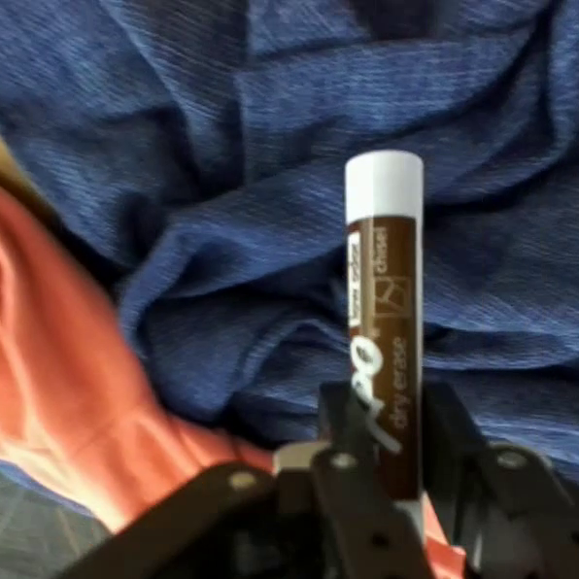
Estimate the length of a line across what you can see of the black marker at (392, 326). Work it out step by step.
True size ≈ 1.6 cm
Endpoints: (348, 326), (422, 326)
Size in the image = 422 - 348 = 74 px
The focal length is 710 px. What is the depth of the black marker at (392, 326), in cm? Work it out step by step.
Depth = focal length · true size / size in the image = 710 · 1.6 / 74 = 15.4 cm
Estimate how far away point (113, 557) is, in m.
0.100
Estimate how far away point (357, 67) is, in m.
0.311
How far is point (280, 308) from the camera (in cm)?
39.7
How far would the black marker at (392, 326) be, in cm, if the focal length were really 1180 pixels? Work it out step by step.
Depth = focal length · true size / size in the image = 1180 · 1.6 / 74 = 25.5 cm
